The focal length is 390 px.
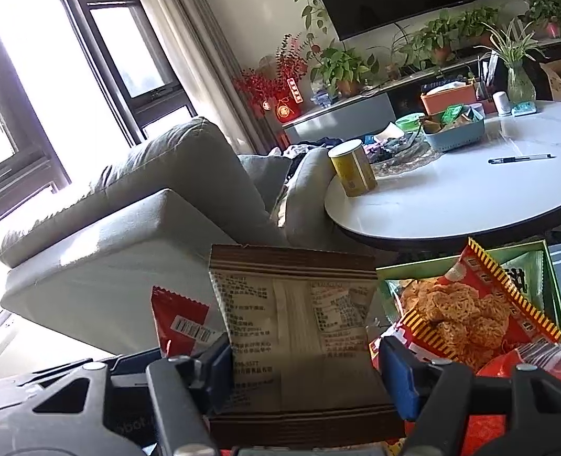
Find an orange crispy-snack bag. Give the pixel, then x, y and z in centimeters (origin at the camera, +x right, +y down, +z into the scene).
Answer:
(473,315), at (11.8, 5.3, 21.4)

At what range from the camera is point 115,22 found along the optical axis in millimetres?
1905

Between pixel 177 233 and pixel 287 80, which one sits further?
pixel 287 80

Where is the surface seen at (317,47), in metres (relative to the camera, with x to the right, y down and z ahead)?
(0.215, -1.118, 2.231)

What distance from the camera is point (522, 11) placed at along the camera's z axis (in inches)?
70.85

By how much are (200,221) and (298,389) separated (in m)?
0.461

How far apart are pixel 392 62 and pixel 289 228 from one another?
1855mm

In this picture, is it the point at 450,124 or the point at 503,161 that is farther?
the point at 450,124

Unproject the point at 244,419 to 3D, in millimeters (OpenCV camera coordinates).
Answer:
(-12, 57, 108)

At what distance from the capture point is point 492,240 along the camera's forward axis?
568 millimetres

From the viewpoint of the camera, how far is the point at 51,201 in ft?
2.218

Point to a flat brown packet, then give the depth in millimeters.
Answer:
(298, 330), 127 millimeters

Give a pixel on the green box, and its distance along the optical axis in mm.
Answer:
(549, 267), 226 mm

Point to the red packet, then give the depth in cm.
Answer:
[177,325], 19.9 cm

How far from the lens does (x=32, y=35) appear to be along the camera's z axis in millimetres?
1356

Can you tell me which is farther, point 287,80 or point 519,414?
point 287,80

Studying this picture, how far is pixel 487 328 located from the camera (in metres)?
0.204

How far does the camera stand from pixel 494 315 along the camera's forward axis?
8.19 inches

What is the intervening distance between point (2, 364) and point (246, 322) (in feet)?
3.769

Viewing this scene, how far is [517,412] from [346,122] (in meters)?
2.346

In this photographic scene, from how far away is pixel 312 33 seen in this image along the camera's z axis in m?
2.233
